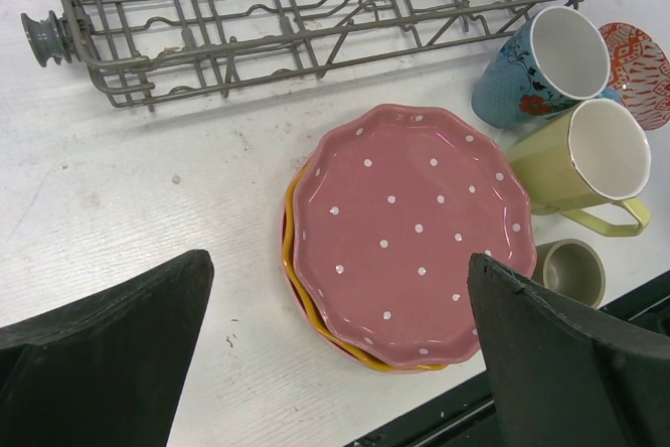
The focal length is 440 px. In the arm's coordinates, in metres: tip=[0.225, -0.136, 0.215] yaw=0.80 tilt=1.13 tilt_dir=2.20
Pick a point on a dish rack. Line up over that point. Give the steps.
Dish rack: at (179, 31)
Spot straight below the gripper: (261, 286)
Error right in the image ≈ -0.079 m
Error up in the image ≈ 0.205 m
Image right, in the arm's axes = (cos(yaw), sin(yaw)) = (cos(0.80), sin(0.80)) = (0.697, 0.717)
Image up, in the arm's axes = (-sin(yaw), cos(yaw)) = (-0.717, 0.697)
Move = error right * image right + error up * image up = -0.079 * (0.697, 0.717) + 0.205 * (-0.717, 0.697) = (-0.202, 0.086) m
New position = tip + move = (0.225, -0.136) + (-0.202, 0.086) = (0.023, -0.050) m
Length of the move = sqrt((-0.202)^2 + 0.086^2) = 0.220 m
Lined up to begin with (within 0.02 m)? 0.220 >= 0.02, so no
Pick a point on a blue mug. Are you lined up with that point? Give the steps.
Blue mug: at (529, 75)
Spot straight below the gripper: (261, 286)
Error right in the image ≈ 0.189 m
Error up in the image ≈ 0.166 m
Image right, in the arm's axes = (cos(yaw), sin(yaw)) = (cos(0.80), sin(0.80)) = (0.697, 0.717)
Image up, in the arm's axes = (-sin(yaw), cos(yaw)) = (-0.717, 0.697)
Move = error right * image right + error up * image up = 0.189 * (0.697, 0.717) + 0.166 * (-0.717, 0.697) = (0.013, 0.251) m
New position = tip + move = (0.225, -0.136) + (0.013, 0.251) = (0.238, 0.115) m
Length of the move = sqrt(0.013^2 + 0.251^2) = 0.251 m
Lined up (within 0.02 m)? 0.251 >= 0.02, so no
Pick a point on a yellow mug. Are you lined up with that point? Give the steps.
Yellow mug: at (585, 149)
Spot straight below the gripper: (261, 286)
Error right in the image ≈ 0.249 m
Error up in the image ≈ 0.114 m
Image right, in the arm's axes = (cos(yaw), sin(yaw)) = (cos(0.80), sin(0.80)) = (0.697, 0.717)
Image up, in the arm's axes = (-sin(yaw), cos(yaw)) = (-0.717, 0.697)
Move = error right * image right + error up * image up = 0.249 * (0.697, 0.717) + 0.114 * (-0.717, 0.697) = (0.092, 0.258) m
New position = tip + move = (0.225, -0.136) + (0.092, 0.258) = (0.317, 0.122) m
Length of the move = sqrt(0.092^2 + 0.258^2) = 0.274 m
Lined up (within 0.02 m)? 0.274 >= 0.02, so no
